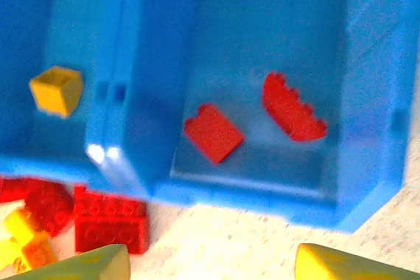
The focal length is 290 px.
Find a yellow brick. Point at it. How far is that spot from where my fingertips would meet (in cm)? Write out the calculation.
Where the fingertips would meet: at (211, 258), depth ≈ 9.3 cm
Yellow brick: at (56, 87), depth ≈ 25.3 cm
Forward = object depth - fingertip depth = 25.3 - 9.3 = 16.0 cm
Right of the fingertips ≈ -13.5 cm
Down from the fingertips ≈ -9.1 cm
Distance = √(forward² + right² + down²) = √(16.0² + (-13.5)² + (-9.1)²) = 22.8 cm
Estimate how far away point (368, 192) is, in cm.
14.5
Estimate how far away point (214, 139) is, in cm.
22.8
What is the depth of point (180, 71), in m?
0.237
